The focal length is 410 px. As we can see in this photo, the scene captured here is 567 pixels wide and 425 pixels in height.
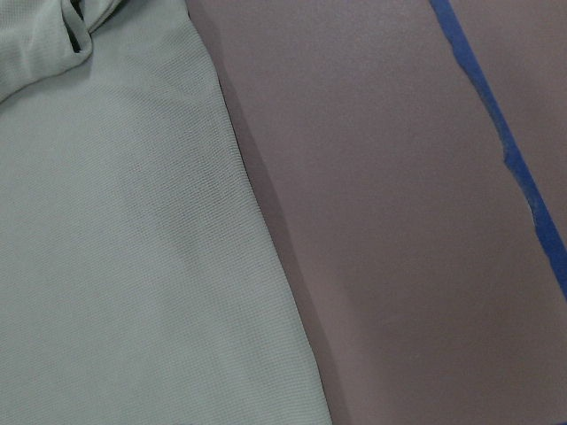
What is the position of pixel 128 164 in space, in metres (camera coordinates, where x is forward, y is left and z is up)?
(0.293, 0.112, 0.034)

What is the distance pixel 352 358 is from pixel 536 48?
20.5cm

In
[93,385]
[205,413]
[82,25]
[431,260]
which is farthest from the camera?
[82,25]

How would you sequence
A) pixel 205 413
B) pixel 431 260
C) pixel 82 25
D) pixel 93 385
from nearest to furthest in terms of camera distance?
pixel 431 260, pixel 205 413, pixel 93 385, pixel 82 25

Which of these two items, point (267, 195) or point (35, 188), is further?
point (35, 188)

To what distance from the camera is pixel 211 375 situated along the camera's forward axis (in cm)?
26.0

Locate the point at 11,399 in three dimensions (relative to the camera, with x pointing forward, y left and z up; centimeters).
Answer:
(30.1, 20.2, -14.0)

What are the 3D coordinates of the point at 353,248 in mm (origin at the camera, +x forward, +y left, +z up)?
(246, -41, -22)

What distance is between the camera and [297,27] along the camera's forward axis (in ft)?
0.884

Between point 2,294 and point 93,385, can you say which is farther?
point 2,294

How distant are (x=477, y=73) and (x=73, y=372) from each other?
0.330 m

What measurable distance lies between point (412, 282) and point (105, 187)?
0.218 metres

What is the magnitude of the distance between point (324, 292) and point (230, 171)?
0.099 metres

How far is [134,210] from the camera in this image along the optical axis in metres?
0.286

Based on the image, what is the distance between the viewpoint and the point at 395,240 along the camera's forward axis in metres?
0.240

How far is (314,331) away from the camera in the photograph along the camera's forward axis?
247 mm

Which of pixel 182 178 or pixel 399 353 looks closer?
pixel 399 353

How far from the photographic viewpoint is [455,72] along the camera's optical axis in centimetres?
23.9

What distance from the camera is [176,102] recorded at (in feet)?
0.944

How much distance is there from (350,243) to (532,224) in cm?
9.9

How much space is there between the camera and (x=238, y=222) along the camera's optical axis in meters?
0.265

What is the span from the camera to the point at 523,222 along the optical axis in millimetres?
222

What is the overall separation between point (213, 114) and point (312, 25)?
87 mm
